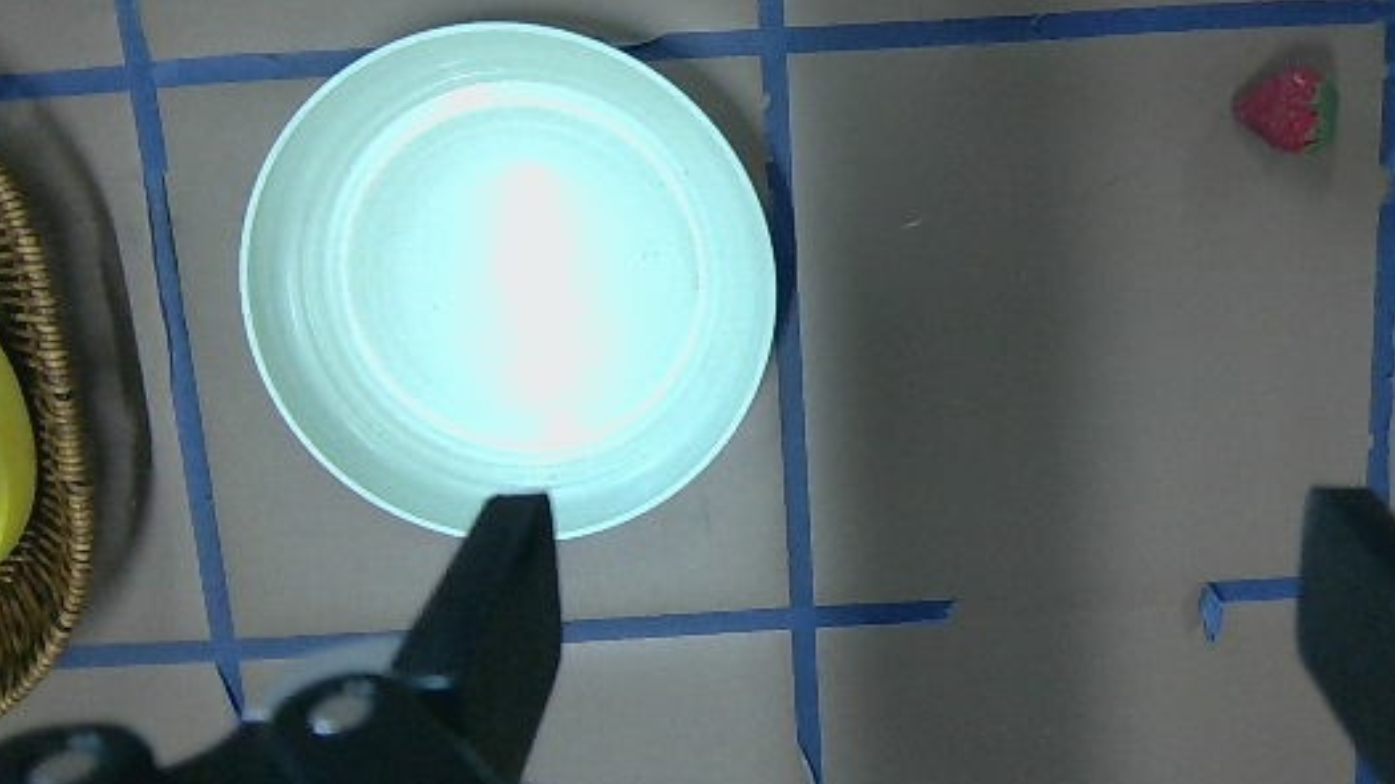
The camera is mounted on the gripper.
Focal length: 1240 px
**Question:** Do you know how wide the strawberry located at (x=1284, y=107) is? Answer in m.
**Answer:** 0.033 meters

